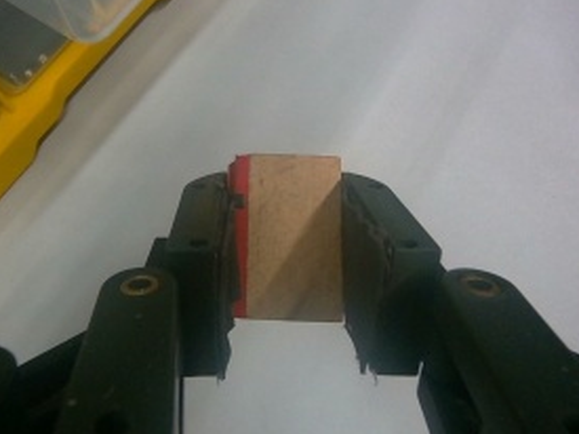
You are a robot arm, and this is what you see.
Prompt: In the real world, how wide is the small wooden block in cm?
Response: 1.8

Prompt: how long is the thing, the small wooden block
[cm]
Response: 3.1

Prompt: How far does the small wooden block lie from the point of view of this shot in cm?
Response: 8.8

